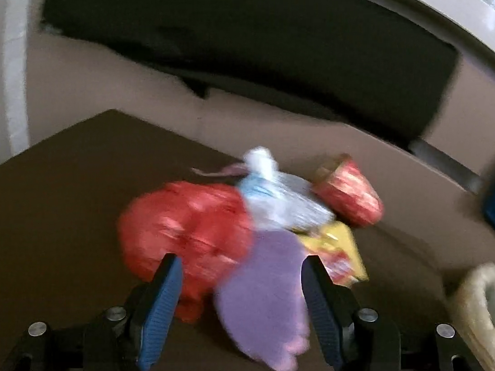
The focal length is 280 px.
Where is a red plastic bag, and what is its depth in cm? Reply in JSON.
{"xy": [200, 223], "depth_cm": 18.4}
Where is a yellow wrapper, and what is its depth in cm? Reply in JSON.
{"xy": [333, 243], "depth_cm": 27.1}
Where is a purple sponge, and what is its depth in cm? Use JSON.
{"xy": [261, 302], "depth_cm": 17.7}
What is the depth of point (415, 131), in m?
0.298
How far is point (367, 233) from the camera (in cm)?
34.3
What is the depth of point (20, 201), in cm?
21.4
